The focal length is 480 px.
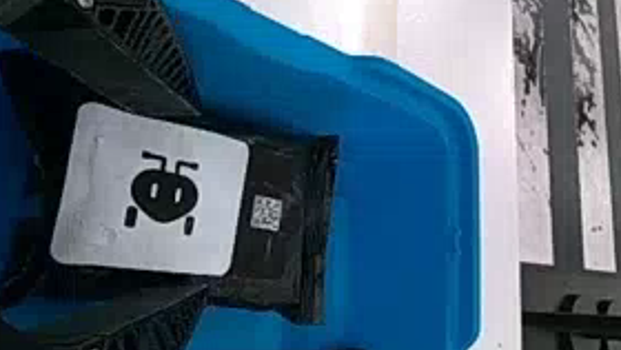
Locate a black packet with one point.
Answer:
(280, 240)

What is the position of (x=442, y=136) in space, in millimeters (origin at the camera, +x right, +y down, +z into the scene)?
(67, -20, 239)

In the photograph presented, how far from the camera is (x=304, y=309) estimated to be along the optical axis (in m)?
0.22

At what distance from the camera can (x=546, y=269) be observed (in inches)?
75.60

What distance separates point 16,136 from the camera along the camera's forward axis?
0.600 feet

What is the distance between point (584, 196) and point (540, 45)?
779 millimetres

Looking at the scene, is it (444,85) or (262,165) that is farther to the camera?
(444,85)

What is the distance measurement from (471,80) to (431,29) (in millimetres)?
58

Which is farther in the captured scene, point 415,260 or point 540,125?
point 540,125

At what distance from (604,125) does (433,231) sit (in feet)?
9.26

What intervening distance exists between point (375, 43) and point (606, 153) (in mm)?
2729

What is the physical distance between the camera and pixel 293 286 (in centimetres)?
22.3

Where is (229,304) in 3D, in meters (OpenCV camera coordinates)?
(-0.035, 0.057, 0.216)

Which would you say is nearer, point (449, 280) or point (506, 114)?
point (449, 280)

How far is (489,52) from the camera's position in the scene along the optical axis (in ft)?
1.34

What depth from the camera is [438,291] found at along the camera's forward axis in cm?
22.7

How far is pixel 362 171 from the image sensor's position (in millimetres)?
264

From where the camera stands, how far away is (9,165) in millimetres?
181
